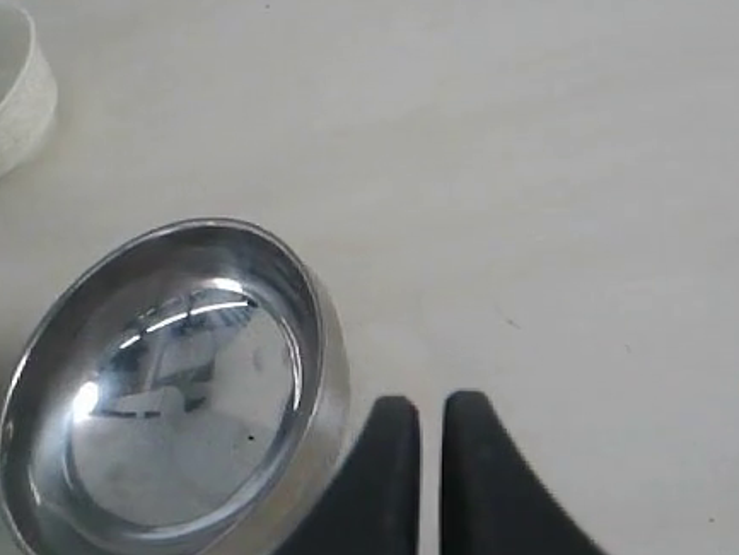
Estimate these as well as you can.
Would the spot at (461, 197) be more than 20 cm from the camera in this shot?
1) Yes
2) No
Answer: 1)
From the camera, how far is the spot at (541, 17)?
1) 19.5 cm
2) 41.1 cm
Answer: 2)
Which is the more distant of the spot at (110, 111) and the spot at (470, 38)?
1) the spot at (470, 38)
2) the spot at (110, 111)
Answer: 2)
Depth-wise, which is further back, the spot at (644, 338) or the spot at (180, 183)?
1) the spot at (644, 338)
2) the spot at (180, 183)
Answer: 2)
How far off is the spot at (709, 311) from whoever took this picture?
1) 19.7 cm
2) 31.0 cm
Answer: 2)
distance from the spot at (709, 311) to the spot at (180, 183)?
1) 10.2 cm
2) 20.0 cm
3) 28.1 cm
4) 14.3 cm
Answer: 3)
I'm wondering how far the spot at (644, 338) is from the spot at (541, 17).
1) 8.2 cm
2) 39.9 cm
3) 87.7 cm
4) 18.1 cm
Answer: 4)
